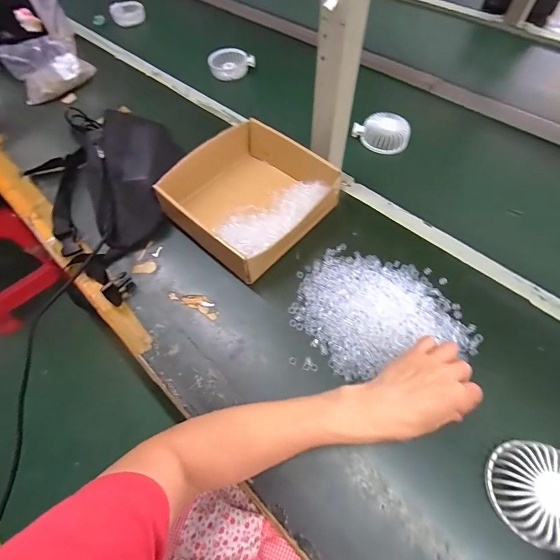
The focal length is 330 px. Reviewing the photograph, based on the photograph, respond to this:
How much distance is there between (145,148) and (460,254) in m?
0.52

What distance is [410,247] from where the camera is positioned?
488mm

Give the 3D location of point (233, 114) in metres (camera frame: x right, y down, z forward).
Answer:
(-0.099, -0.350, 0.691)

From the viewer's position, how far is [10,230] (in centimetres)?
101.9

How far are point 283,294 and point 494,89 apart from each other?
107.7 cm

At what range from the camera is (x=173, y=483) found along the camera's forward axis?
299 mm

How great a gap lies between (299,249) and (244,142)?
0.22 meters

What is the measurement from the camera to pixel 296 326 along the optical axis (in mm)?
433

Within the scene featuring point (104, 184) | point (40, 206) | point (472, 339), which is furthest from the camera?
point (40, 206)

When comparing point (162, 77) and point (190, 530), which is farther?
point (162, 77)

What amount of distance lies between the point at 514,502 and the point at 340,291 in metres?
0.27

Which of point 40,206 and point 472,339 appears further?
point 40,206

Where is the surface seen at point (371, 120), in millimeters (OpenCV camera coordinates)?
(177, -310, 637)

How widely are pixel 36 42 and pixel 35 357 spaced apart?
2.858 ft

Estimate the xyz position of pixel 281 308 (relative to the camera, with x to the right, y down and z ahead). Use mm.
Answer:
(2, 39, 447)

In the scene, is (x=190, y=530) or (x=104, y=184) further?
(x=104, y=184)

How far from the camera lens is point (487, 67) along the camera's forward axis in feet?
3.33

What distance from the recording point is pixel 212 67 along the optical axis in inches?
30.37

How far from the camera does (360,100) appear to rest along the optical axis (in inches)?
42.08

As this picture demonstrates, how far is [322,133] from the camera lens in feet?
1.64

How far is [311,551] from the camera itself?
12.74 inches

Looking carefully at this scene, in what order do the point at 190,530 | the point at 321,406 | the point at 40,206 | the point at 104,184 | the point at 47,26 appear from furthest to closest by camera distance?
the point at 47,26 > the point at 40,206 > the point at 104,184 > the point at 190,530 > the point at 321,406

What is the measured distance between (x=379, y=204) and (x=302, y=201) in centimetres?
13.5
